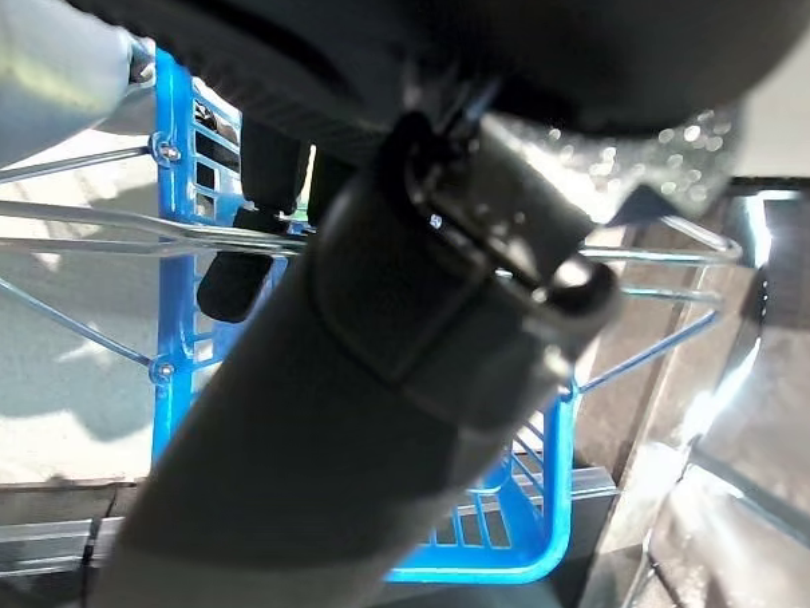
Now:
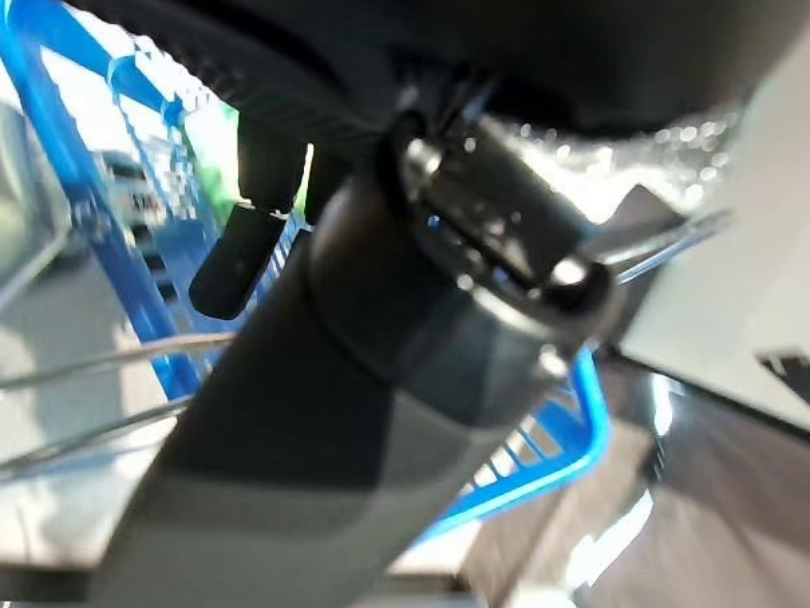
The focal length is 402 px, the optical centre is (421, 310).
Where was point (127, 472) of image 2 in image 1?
hidden
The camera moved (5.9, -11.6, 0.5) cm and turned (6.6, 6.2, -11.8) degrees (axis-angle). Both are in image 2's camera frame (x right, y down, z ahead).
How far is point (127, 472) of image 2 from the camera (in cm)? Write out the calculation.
Match in image 1: hidden, so can't triangulate
Estimated depth: about 50.1 cm
